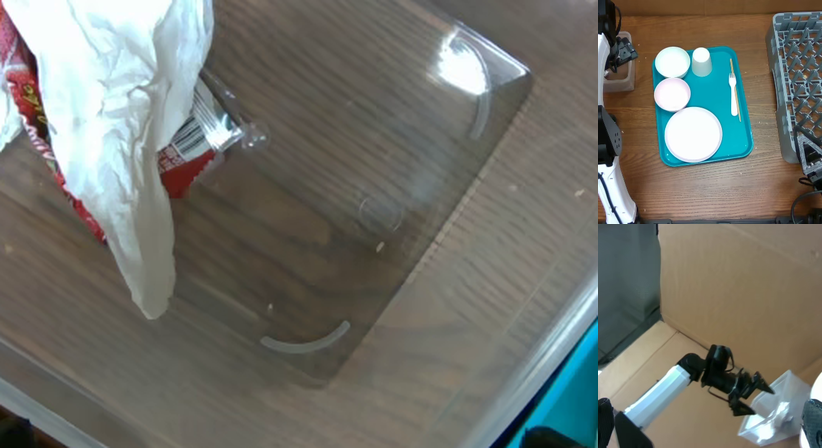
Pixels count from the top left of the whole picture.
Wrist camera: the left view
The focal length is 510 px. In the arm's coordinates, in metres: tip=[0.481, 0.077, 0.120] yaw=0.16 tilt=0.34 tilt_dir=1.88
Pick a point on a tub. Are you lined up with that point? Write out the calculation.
Tub: at (402, 220)
Going straight down, the gripper lands at: (293, 311)
Gap right in the image ≈ 0.045 m
Gap up in the image ≈ 0.039 m
Image right, in the arm's axes = (cos(yaw), sin(yaw)) = (cos(0.16), sin(0.16)) = (0.987, 0.159)
Image up, in the arm's axes = (-sin(yaw), cos(yaw)) = (-0.159, 0.987)
Move = gap right · image right + gap up · image up = 0.045 · (0.987, 0.159) + 0.039 · (-0.159, 0.987) = (0.038, 0.046) m
Target = tip + move = (0.481, 0.077) + (0.038, 0.046) = (0.519, 0.123) m
Length of the move = √(0.038² + 0.046²) = 0.060 m
Lined up (within 0.02 m)? 0.060 ≥ 0.02, so no
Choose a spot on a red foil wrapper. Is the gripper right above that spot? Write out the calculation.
Red foil wrapper: at (27, 84)
Going straight down, the gripper lands at: (293, 311)
Gap right in the image ≈ -0.096 m
Gap up in the image ≈ 0.088 m
Image right, in the arm's axes = (cos(yaw), sin(yaw)) = (cos(0.16), sin(0.16)) = (0.987, 0.159)
Image up, in the arm's axes = (-sin(yaw), cos(yaw)) = (-0.159, 0.987)
Move = gap right · image right + gap up · image up = -0.096 · (0.987, 0.159) + 0.088 · (-0.159, 0.987) = (-0.109, 0.072) m
Target = tip + move = (0.481, 0.077) + (-0.109, 0.072) = (0.372, 0.149) m
Length of the move = √((-0.109)² + 0.072²) = 0.131 m
Lined up (within 0.02 m)? 0.131 ≥ 0.02, so no
